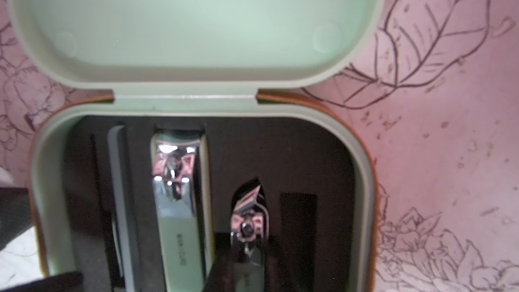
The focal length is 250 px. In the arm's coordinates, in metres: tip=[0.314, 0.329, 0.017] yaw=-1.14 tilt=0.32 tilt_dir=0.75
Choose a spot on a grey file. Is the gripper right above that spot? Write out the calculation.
Grey file: at (120, 204)
Going straight down, the gripper lands at: (250, 257)
Gap right in the image ≈ -0.043 m
Gap up in the image ≈ 0.024 m
Image right, in the arm's axes = (cos(yaw), sin(yaw)) = (cos(-1.14), sin(-1.14)) = (0.418, -0.909)
Image up, in the arm's axes = (-sin(yaw), cos(yaw)) = (0.909, 0.418)
Move = gap right × image right + gap up × image up = -0.043 × (0.418, -0.909) + 0.024 × (0.909, 0.418) = (0.004, 0.049) m
Target = tip + move = (0.314, 0.329) + (0.004, 0.049) = (0.318, 0.378) m
Distance to move = √(0.004² + 0.049²) = 0.049 m
Lined up (within 0.02 m)? 0.049 ≥ 0.02, so no
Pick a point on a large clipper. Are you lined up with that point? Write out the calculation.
Large clipper: at (179, 225)
Going straight down, the gripper lands at: (250, 257)
Gap right in the image ≈ -0.023 m
Gap up in the image ≈ 0.018 m
Image right, in the arm's axes = (cos(yaw), sin(yaw)) = (cos(-1.14), sin(-1.14)) = (0.418, -0.909)
Image up, in the arm's axes = (-sin(yaw), cos(yaw)) = (0.909, 0.418)
Move = gap right × image right + gap up × image up = -0.023 × (0.418, -0.909) + 0.018 × (0.909, 0.418) = (0.007, 0.028) m
Target = tip + move = (0.314, 0.329) + (0.007, 0.028) = (0.321, 0.357) m
Distance to move = √(0.007² + 0.028²) = 0.029 m
Lined up (within 0.02 m)? 0.029 ≥ 0.02, so no
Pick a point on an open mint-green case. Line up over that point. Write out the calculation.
Open mint-green case: at (363, 205)
Going straight down, the gripper lands at: (250, 257)
Gap right in the image ≈ 0.035 m
Gap up in the image ≈ 0.028 m
Image right, in the arm's axes = (cos(yaw), sin(yaw)) = (cos(-1.14), sin(-1.14)) = (0.418, -0.909)
Image up, in the arm's axes = (-sin(yaw), cos(yaw)) = (0.909, 0.418)
Move = gap right × image right + gap up × image up = 0.035 × (0.418, -0.909) + 0.028 × (0.909, 0.418) = (0.040, -0.020) m
Target = tip + move = (0.314, 0.329) + (0.040, -0.020) = (0.354, 0.309) m
Distance to move = √(0.040² + (-0.020)²) = 0.045 m
Already lined up (within 0.02 m)? 0.045 ≥ 0.02, so no
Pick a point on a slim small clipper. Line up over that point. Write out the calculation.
Slim small clipper: at (247, 228)
Going straight down, the gripper lands at: (250, 257)
Gap right in the image ≈ -0.001 m
Gap up in the image ≈ 0.018 m
Image right, in the arm's axes = (cos(yaw), sin(yaw)) = (cos(-1.14), sin(-1.14)) = (0.418, -0.909)
Image up, in the arm's axes = (-sin(yaw), cos(yaw)) = (0.909, 0.418)
Move = gap right × image right + gap up × image up = -0.001 × (0.418, -0.909) + 0.018 × (0.909, 0.418) = (0.016, 0.008) m
Target = tip + move = (0.314, 0.329) + (0.016, 0.008) = (0.330, 0.337) m
Distance to move = √(0.016² + 0.008²) = 0.018 m
Already lined up (within 0.02 m)? 0.018 < 0.02, so yes
